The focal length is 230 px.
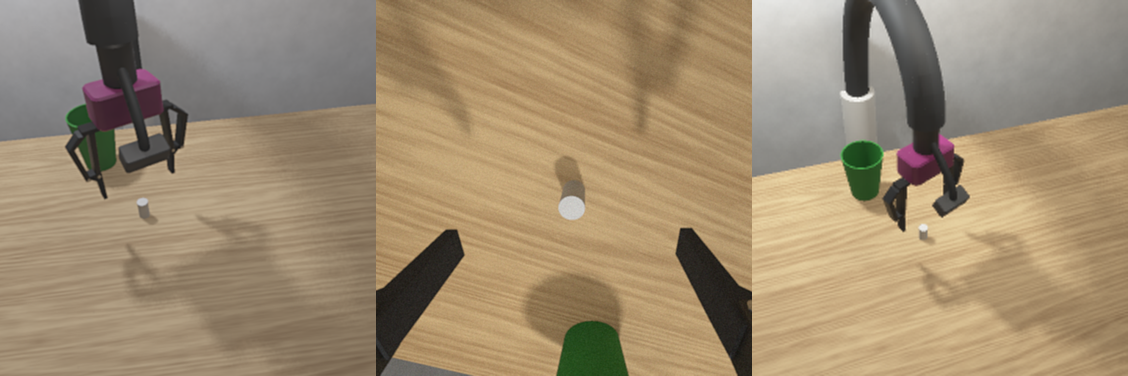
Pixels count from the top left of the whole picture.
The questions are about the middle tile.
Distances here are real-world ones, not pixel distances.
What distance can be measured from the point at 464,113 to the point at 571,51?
85mm

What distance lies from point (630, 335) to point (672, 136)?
0.701ft

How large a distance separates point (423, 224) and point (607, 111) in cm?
17.8

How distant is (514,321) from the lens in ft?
0.80

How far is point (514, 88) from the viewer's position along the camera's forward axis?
158 millimetres

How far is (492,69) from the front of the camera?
0.509 feet

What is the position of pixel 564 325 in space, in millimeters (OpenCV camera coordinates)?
(1, 145, 242)

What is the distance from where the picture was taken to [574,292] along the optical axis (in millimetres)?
223

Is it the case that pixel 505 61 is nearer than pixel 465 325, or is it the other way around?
pixel 505 61

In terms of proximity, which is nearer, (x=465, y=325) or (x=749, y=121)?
(x=749, y=121)

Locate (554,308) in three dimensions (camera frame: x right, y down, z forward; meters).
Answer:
(-0.009, 0.122, 0.233)

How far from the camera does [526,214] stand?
194 mm

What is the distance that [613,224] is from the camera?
0.19 meters

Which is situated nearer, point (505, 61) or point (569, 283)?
point (505, 61)

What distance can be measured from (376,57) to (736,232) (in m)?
0.30

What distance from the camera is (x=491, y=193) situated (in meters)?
0.19

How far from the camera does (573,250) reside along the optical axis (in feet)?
0.67
